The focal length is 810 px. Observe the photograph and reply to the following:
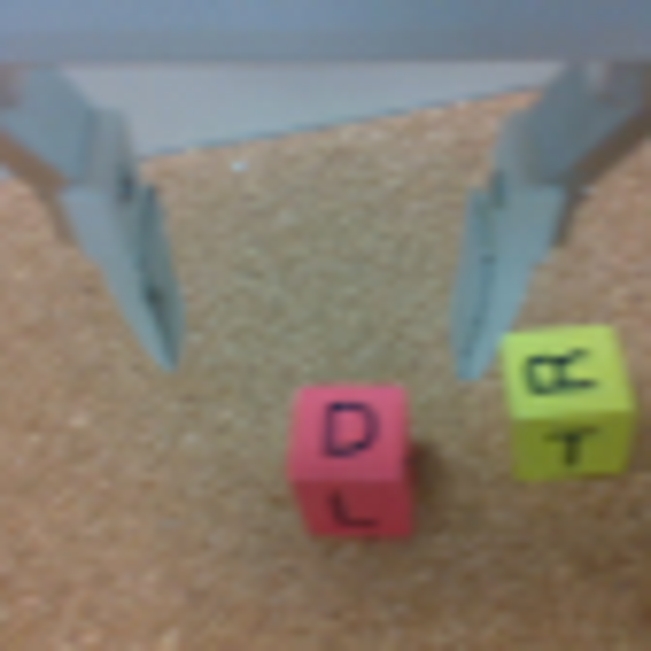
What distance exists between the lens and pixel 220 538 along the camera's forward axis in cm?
26.6

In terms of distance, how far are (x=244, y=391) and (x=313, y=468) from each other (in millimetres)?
71

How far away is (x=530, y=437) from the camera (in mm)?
246

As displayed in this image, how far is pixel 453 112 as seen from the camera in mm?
385

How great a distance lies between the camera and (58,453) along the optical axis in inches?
11.65

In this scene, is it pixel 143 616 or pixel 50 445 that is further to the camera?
pixel 50 445

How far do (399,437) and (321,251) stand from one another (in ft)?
0.406

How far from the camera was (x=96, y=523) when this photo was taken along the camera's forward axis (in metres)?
0.276

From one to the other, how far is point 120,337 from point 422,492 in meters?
0.139

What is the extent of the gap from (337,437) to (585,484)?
8.2 cm

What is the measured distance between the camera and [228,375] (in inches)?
12.13

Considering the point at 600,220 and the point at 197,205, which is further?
the point at 197,205

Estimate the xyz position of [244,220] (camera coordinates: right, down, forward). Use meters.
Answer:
(-0.039, -0.047, 0.361)

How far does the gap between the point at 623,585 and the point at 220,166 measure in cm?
25.1

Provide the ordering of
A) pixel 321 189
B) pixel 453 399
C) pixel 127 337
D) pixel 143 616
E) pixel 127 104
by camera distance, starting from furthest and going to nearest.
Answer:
pixel 127 104 > pixel 321 189 > pixel 127 337 > pixel 453 399 > pixel 143 616

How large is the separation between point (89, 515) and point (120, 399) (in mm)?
48

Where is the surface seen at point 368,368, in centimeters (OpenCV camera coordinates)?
(1.3, 1.5, 30.0)

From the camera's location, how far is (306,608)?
9.77 inches

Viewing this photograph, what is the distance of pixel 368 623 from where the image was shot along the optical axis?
24.2cm

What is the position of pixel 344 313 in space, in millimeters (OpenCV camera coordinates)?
(5, -5, 319)

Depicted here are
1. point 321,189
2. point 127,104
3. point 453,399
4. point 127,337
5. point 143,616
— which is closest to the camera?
point 143,616

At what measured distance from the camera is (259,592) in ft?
0.830

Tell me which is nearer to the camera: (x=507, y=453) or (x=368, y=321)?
(x=507, y=453)
